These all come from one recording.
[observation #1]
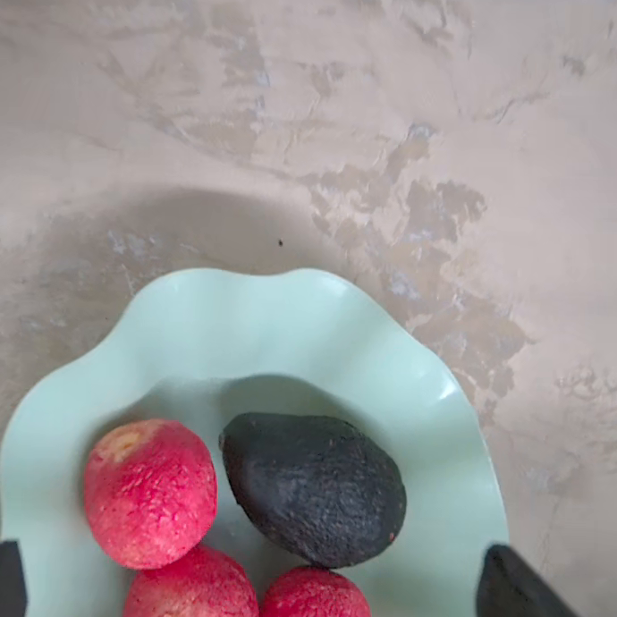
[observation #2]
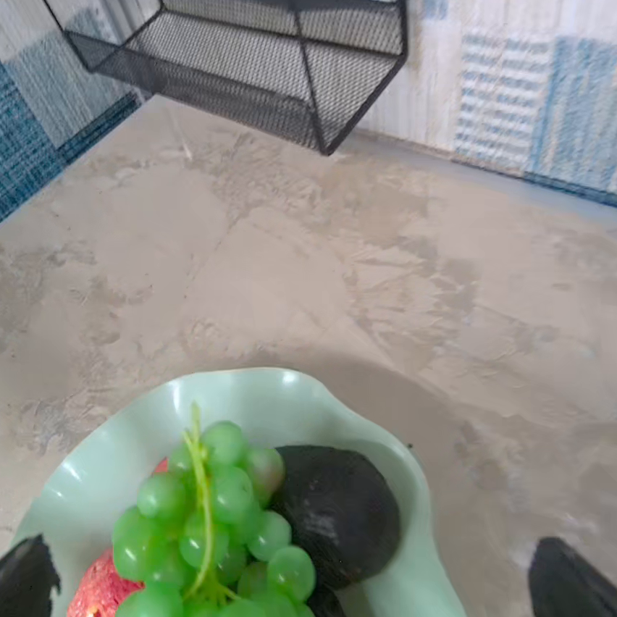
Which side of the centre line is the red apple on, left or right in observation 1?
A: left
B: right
A
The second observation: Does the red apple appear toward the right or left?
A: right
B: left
B
